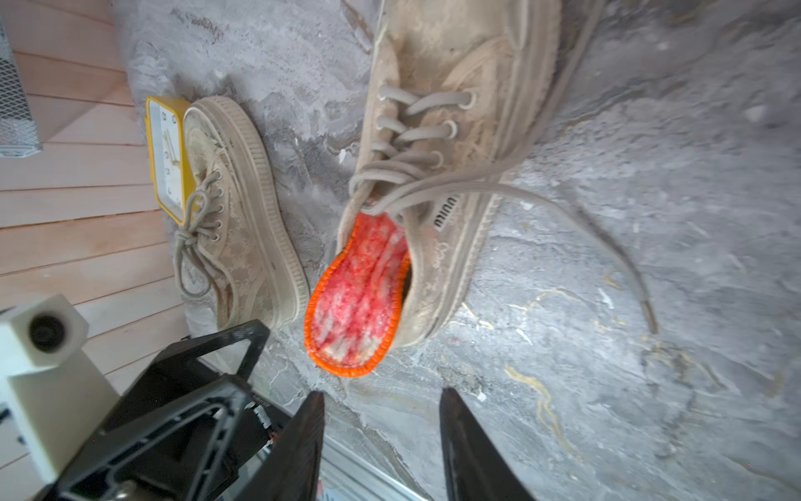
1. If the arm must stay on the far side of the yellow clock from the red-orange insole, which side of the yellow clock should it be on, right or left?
left
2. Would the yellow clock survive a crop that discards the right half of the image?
yes
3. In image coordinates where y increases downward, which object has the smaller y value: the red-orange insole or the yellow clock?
the yellow clock
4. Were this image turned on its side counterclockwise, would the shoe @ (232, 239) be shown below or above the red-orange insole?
below
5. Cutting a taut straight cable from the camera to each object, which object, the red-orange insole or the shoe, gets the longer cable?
the shoe
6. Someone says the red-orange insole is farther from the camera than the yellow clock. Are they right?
no
